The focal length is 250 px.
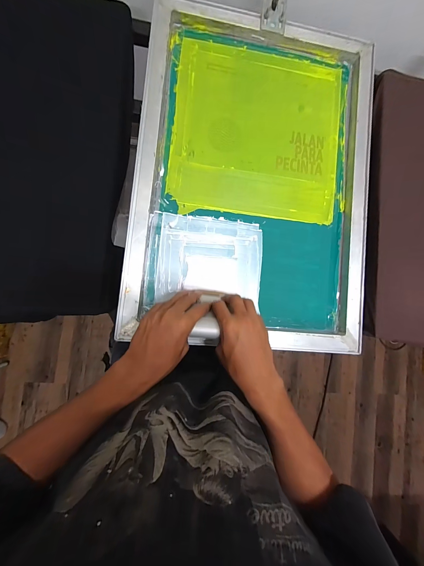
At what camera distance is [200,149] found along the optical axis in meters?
0.479

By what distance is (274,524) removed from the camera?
198 mm

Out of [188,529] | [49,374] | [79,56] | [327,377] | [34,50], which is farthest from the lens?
[327,377]

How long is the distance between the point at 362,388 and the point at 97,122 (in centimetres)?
173.1

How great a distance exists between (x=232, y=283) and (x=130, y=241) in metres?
0.203

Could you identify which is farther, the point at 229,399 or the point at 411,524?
the point at 411,524

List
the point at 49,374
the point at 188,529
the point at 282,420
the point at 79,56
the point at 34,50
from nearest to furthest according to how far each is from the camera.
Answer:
the point at 188,529 → the point at 282,420 → the point at 34,50 → the point at 79,56 → the point at 49,374

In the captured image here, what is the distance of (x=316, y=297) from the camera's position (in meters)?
0.507

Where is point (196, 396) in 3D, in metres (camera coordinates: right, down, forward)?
(-0.021, 0.155, 0.348)

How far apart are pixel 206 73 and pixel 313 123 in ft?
0.806

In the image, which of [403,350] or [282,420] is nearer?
[282,420]

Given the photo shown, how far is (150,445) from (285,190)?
481 mm

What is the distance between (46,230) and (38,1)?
380 mm

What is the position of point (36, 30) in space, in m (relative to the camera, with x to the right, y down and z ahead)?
(-0.300, -0.432, 0.410)

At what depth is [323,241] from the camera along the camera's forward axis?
0.508m

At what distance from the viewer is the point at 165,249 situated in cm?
47.1

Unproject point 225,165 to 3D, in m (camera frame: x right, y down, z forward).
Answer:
(0.028, -0.238, 0.485)

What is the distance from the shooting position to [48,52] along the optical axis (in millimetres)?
431

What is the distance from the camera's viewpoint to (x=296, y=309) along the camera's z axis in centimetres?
50.3

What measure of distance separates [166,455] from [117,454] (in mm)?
47

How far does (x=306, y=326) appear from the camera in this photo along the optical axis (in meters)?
0.504

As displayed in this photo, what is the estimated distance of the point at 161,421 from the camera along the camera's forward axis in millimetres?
266

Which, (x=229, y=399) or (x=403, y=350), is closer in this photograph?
(x=229, y=399)
